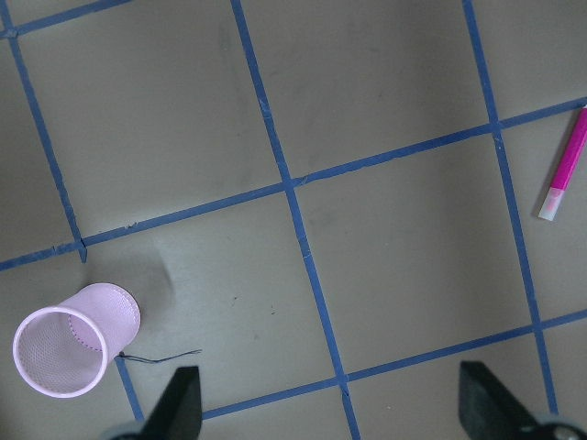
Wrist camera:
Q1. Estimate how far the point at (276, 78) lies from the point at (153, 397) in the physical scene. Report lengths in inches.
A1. approximately 15.6 in

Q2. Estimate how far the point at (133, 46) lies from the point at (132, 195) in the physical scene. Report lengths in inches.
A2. approximately 6.4 in

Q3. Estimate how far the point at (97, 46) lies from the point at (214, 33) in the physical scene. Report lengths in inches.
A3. approximately 5.0 in

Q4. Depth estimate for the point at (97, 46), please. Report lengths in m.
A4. approximately 0.459 m

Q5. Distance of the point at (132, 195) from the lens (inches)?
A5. approximately 18.8 in

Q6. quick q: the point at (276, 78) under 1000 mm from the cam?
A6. yes

